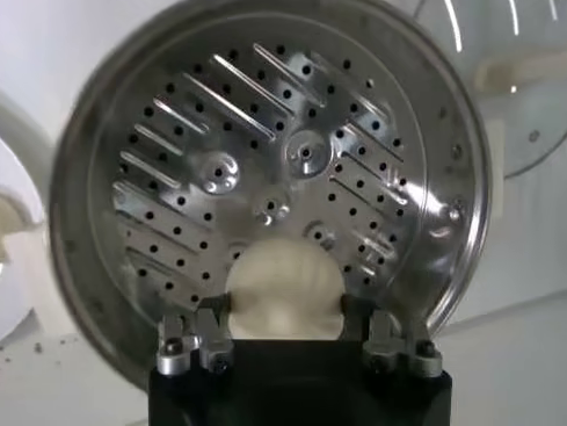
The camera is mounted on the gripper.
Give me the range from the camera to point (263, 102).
It's roughly 0.282 m from the lens.
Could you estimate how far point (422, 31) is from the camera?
The depth is 0.229 m.
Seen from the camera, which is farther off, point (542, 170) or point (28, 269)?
That would be point (542, 170).
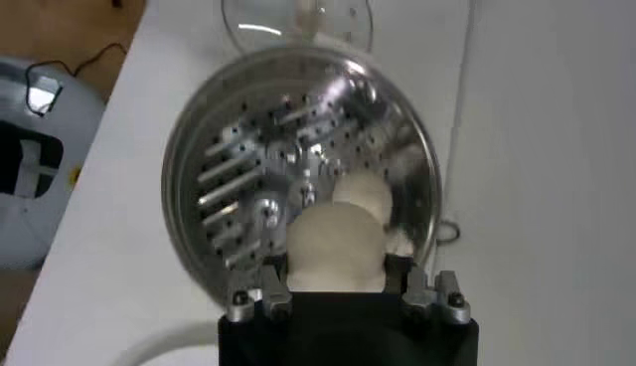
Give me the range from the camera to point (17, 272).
It's roughly 0.898 m from the lens.
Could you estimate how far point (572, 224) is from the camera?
The depth is 0.388 m.
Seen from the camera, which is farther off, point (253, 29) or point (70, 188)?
That would be point (70, 188).
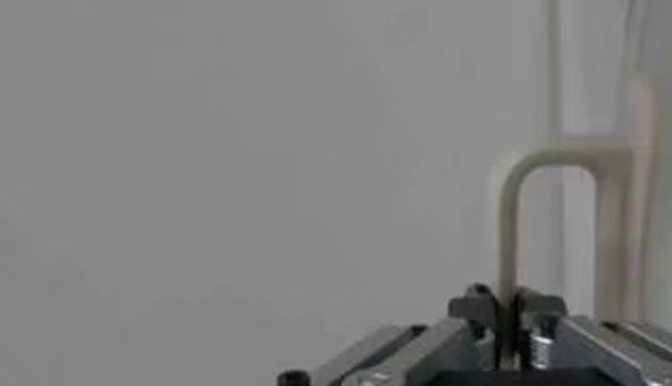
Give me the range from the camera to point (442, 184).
It's roughly 0.573 m from the lens.
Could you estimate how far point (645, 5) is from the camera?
The depth is 0.304 m.
